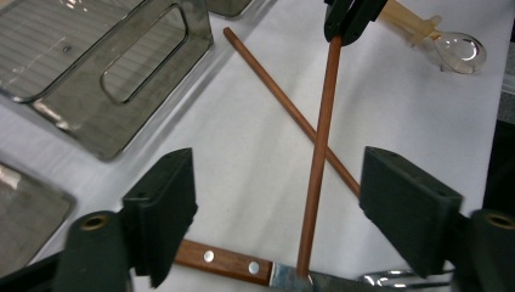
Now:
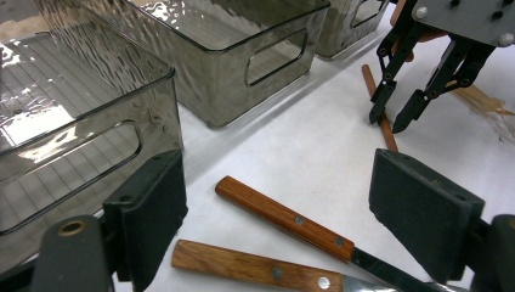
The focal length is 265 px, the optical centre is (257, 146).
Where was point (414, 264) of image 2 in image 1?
[344, 265]
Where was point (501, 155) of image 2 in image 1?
[441, 90]
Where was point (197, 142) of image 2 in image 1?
[91, 186]
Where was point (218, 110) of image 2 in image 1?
[96, 145]
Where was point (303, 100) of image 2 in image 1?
[209, 87]
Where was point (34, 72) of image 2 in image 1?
out of view
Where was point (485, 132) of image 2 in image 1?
[424, 64]
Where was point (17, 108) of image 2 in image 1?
out of view
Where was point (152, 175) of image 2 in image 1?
on the gripper
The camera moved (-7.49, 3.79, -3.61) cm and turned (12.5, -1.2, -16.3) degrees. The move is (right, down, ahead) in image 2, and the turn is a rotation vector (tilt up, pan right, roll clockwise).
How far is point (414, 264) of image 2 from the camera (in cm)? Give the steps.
In image 1: (344, 265)
Lens distortion: small
Without the rotation = (344, 265) rotated by (-12.5, 1.2, 16.3) degrees = (312, 369)
Disparity in y = 369 - 264 = 105 px
Pixels from centre = 369 - 146 = 223 px
Depth = (focal length · move down - pixels from centre · move ahead) / disparity = (265 · 3.79 - 223 · (-3.61)) / 105 = (1004.35 - (-805.03)) / 105 = 1809.38 / 105 = 17.2 cm
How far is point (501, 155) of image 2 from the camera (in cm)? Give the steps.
In image 1: (441, 90)
Lens distortion: small
Without the rotation = (441, 90) rotated by (-12.5, 1.2, 16.3) degrees = (449, 203)
Disparity in x = 449 - 501 = -52 px
Pixels from centre = 449 - 257 = 192 px
Depth = (focal length · move right - pixels from centre · move ahead) / disparity = (265 · (-7.49) - 192 · (-3.61)) / (-52) = (-1984.85 - (-693.12)) / (-52) = -1291.73 / (-52) = 24.8 cm
